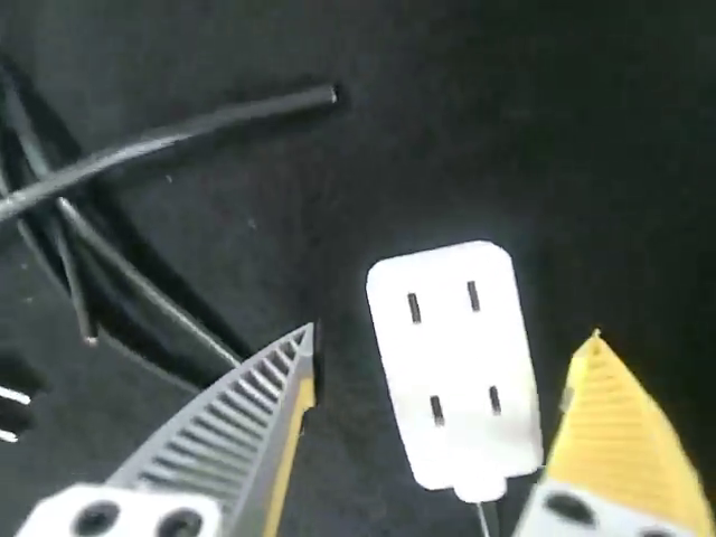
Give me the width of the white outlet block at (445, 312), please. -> Edge to edge, the white outlet block at (445, 312) spans 2.9 centimeters.
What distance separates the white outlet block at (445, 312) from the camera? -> The depth of the white outlet block at (445, 312) is 10.4 centimeters.
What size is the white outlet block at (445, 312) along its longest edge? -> Measured end to end, the white outlet block at (445, 312) is approximately 5.5 centimeters.
